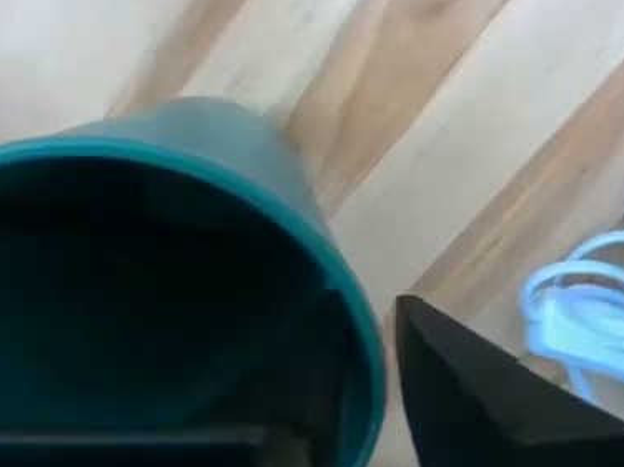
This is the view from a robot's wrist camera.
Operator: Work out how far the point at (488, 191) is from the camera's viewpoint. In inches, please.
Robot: Looks like 8.0 in.
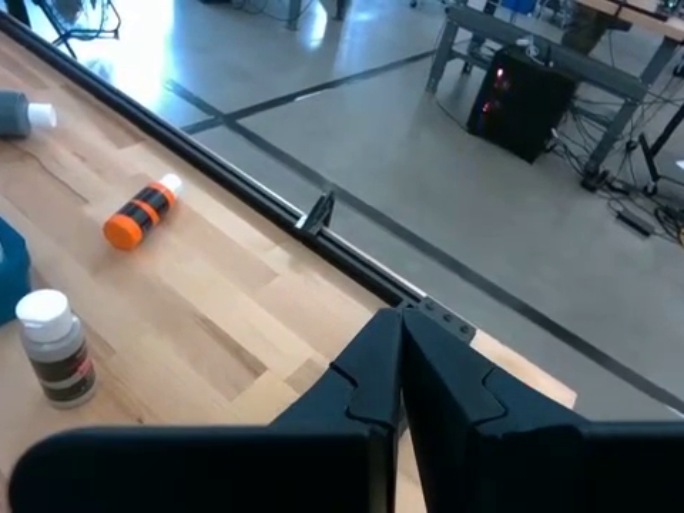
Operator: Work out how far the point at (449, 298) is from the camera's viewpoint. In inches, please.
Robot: Looks like 68.9 in.
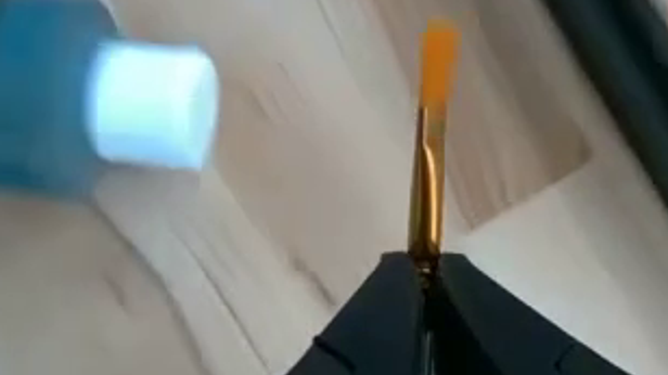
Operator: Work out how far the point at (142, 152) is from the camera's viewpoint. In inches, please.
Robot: Looks like 6.5 in.
